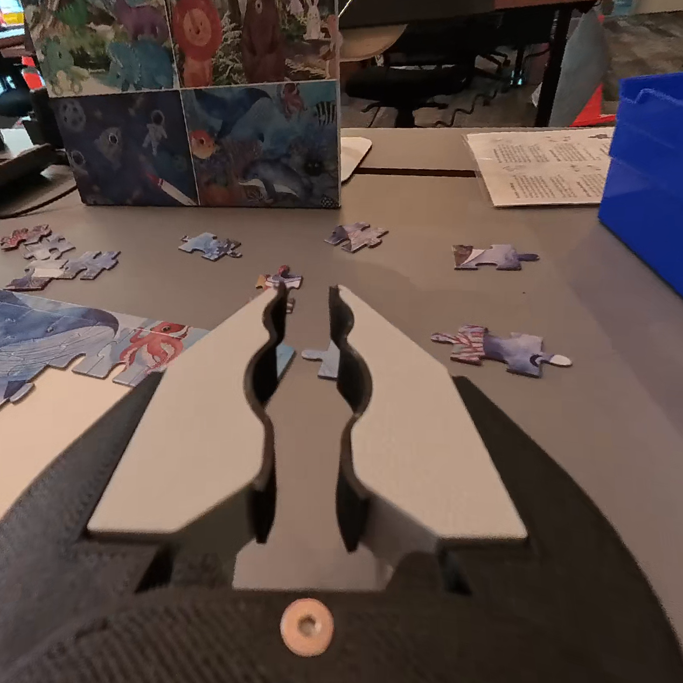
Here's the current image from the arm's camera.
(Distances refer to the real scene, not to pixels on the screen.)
How far off is point <541, 560> from point <517, 304>?
253 mm

How far away does point <541, 560> sit from the point where this was shot?
64 mm, roughly.

What distance separates point <443, 392> from point <332, 151>?
I get 356 mm.

Between point <443, 392> and point <204, 60>, which is at greater depth?
Probably point <204, 60>.

what's the real distance point <204, 60> to point <353, 241>
About 214 mm.

So how far away from us is point <517, 304> in this picture?
Depth: 295 mm.

Answer this for the image: point <353, 241> closer to the camera than point <127, 175>? (Y/N)
Y

